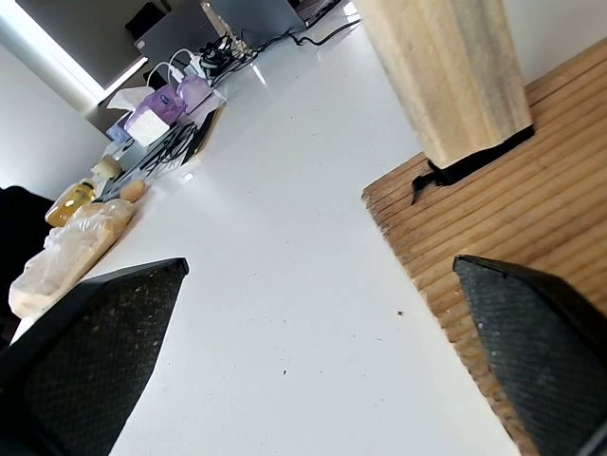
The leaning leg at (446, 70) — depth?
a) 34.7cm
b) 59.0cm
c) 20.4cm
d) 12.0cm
d
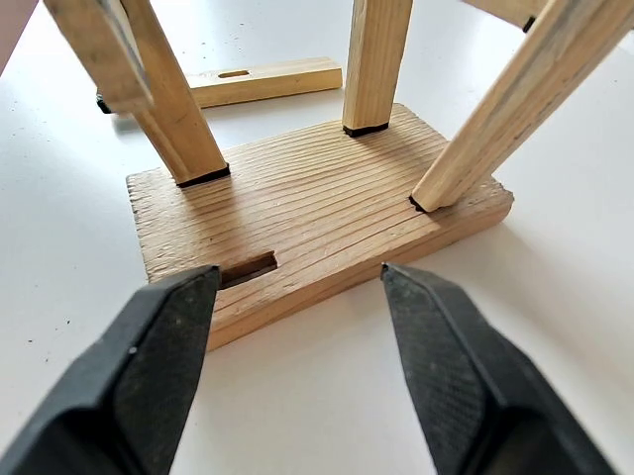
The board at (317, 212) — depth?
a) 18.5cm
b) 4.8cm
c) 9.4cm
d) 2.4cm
a
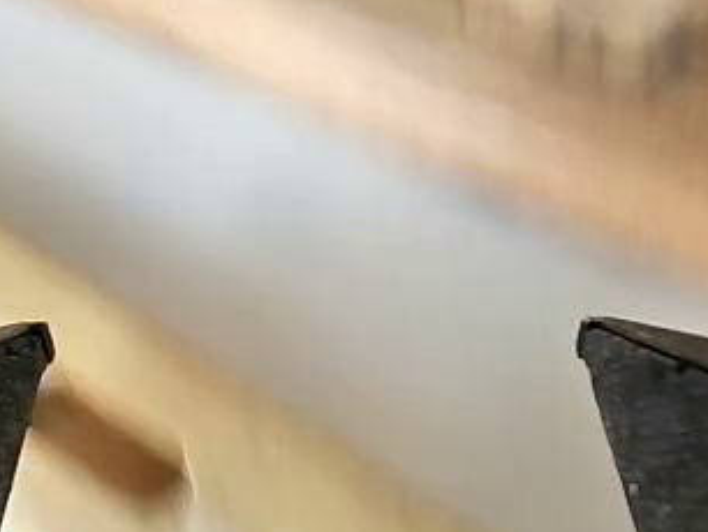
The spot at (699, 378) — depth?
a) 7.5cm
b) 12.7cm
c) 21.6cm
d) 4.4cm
a
